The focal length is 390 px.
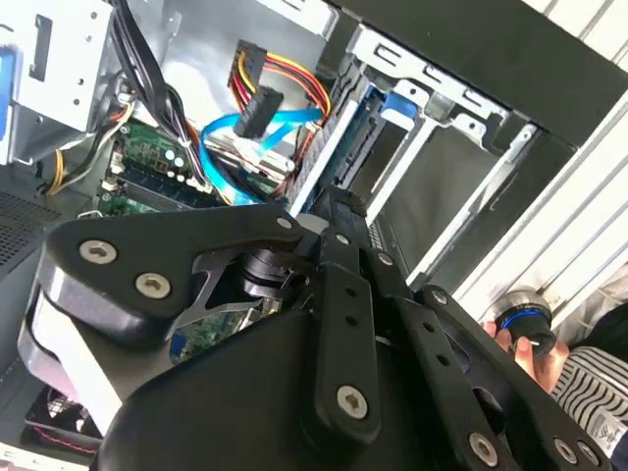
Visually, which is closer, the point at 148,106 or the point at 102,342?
the point at 102,342

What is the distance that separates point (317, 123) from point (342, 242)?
164mm

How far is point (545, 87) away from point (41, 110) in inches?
9.15

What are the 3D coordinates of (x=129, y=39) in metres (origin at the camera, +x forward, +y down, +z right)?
(0.201, -0.101, -0.096)

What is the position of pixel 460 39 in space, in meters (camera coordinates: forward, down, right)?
(0.160, -0.080, 0.062)

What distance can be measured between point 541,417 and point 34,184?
41.7cm

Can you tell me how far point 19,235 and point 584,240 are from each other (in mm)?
537

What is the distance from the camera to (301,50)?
0.320 metres

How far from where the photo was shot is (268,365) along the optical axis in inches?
2.80

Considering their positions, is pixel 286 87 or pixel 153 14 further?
pixel 286 87

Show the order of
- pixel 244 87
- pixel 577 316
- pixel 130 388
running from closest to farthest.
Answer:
pixel 130 388 < pixel 244 87 < pixel 577 316

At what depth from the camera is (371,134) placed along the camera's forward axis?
20.2 centimetres

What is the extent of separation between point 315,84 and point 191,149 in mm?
107

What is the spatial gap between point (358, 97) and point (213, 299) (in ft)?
0.460

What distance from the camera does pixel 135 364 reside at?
0.066 metres

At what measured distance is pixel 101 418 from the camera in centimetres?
6.2

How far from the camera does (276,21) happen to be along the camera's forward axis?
309 millimetres

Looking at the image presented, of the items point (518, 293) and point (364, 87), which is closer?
point (364, 87)

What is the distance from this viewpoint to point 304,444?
0.200 ft

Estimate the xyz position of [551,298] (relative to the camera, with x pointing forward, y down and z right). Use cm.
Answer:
(45.6, 7.7, 28.4)

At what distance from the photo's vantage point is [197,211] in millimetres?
98

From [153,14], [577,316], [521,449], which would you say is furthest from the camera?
[577,316]

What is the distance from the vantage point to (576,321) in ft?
2.422
